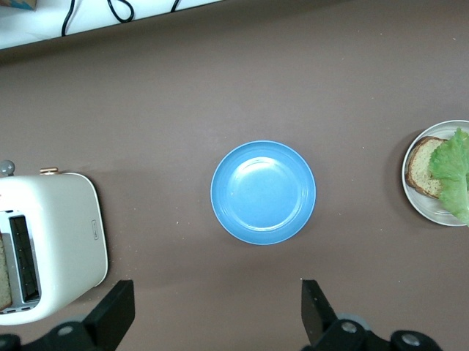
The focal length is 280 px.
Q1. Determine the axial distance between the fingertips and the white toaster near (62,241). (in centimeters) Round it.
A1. Looks like 27 centimeters.

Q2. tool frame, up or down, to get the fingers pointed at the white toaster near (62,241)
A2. You'd move down.

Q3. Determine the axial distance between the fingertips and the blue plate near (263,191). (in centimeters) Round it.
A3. Looks like 39 centimeters.

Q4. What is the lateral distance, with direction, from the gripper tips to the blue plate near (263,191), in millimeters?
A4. Just about 61 millimeters right.

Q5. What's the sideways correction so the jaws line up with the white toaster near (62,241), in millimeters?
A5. 261 millimeters left.

